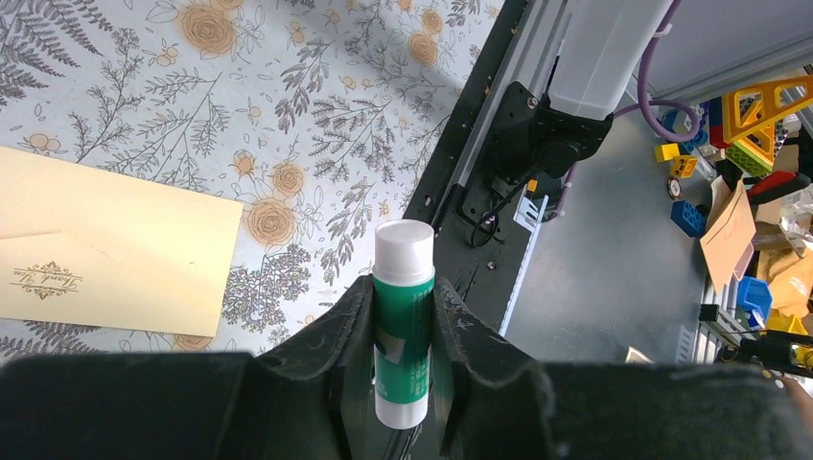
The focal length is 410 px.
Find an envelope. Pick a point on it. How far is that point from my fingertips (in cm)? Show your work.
Where the fingertips would meet: at (402, 286), depth: about 14.9 cm
Envelope: at (117, 241), depth: about 29.7 cm
Ahead = object depth - fingertip depth = 29.7 - 14.9 = 14.8 cm
Right of the fingertips: about -21.0 cm
Down from the fingertips: about -1.3 cm
Distance = sqrt(ahead^2 + right^2 + down^2) = sqrt(14.8^2 + (-21.0)^2 + (-1.3)^2) = 25.7 cm
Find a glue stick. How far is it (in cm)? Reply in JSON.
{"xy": [405, 237], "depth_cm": 12.0}
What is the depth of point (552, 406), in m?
0.037
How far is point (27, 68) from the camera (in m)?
0.285
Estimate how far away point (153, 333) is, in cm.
30.2
